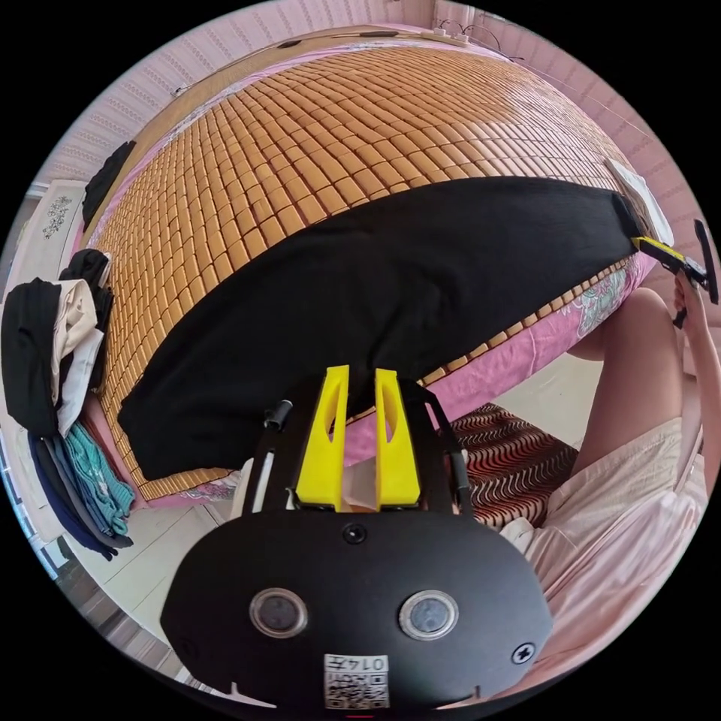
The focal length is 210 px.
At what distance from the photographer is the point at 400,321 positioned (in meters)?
0.196

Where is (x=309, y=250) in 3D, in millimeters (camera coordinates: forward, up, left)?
(195, 120, 55)

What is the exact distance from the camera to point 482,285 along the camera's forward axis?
0.185 meters

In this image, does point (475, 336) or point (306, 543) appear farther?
point (475, 336)

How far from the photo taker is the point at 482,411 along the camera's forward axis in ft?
2.054

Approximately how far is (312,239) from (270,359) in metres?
0.134

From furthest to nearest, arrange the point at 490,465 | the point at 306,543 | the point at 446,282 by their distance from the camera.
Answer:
the point at 490,465, the point at 446,282, the point at 306,543

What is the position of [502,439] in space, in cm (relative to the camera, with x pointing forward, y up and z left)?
(43.6, -17.9, -34.1)

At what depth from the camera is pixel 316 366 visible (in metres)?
0.206

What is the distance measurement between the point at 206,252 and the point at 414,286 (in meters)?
0.280

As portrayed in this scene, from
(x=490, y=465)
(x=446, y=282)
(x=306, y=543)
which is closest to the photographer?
(x=306, y=543)

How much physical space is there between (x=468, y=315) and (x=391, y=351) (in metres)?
0.085

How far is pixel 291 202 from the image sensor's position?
8.08 inches

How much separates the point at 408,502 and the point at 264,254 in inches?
9.80

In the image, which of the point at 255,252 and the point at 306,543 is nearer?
the point at 306,543

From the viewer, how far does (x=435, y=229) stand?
183 millimetres

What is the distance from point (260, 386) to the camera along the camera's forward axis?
209mm

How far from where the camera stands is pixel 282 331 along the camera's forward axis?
204mm

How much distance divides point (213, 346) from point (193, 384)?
0.202 ft

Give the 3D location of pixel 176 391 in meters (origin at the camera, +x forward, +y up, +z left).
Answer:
(0.217, -0.033, 0.252)

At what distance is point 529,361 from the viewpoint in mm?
210

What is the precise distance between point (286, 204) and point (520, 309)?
0.983ft
